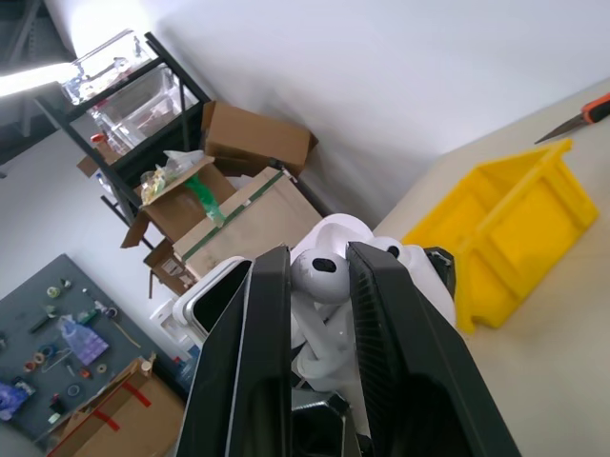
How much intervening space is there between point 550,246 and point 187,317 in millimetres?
316

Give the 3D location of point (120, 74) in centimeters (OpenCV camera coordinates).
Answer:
(-63.0, -53.5, 131.5)

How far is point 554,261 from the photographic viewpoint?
33.4cm

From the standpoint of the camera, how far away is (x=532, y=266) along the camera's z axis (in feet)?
1.077

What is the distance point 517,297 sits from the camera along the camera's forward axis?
0.325 meters

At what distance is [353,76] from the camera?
0.935 meters

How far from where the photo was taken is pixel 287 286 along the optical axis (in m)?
0.076

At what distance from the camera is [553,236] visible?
33.3 cm

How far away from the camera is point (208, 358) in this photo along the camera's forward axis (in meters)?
0.063

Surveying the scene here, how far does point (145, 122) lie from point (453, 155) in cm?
105.9

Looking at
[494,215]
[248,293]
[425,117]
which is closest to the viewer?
[248,293]

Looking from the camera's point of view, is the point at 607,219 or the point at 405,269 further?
the point at 607,219

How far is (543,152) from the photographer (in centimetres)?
35.8

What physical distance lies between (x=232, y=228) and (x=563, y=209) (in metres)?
0.789

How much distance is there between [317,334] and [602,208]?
37.6cm

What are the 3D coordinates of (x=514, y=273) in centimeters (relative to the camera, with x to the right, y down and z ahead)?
(18.7, 4.1, 32.4)

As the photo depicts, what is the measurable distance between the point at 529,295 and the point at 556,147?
136 millimetres

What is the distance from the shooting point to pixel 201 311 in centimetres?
19.2

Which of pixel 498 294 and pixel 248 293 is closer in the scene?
pixel 248 293

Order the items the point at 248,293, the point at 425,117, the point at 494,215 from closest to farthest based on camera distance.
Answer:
1. the point at 248,293
2. the point at 494,215
3. the point at 425,117

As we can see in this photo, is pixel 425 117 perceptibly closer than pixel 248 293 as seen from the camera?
No

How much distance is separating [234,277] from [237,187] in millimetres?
995

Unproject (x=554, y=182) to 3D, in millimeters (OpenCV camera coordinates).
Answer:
(227, -39, 332)
